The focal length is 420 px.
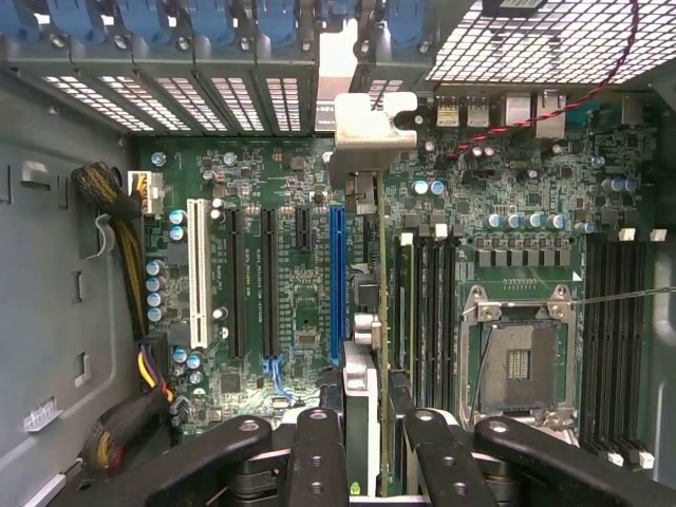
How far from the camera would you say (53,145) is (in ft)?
0.562

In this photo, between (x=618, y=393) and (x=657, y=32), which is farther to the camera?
(x=618, y=393)

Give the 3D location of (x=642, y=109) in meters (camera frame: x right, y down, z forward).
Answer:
(0.193, -0.094, 0.260)

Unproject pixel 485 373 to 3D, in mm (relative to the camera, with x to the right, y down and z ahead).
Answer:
(94, 72, 262)

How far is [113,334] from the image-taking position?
22.2cm

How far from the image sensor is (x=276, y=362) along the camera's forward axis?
0.799ft

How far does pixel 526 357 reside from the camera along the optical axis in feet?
0.864

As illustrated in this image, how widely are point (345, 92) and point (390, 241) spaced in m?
0.103

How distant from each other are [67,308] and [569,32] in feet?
0.784

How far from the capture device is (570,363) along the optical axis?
0.266 metres

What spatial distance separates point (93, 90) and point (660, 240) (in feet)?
1.011

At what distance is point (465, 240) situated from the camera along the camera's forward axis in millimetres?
258

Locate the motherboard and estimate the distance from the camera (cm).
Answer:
(285, 190), 24.9 cm

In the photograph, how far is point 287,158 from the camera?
0.248m

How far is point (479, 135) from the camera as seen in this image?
0.247m

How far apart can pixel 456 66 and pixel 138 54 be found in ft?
0.454

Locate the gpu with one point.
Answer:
(363, 264)

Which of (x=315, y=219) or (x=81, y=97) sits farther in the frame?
(x=315, y=219)
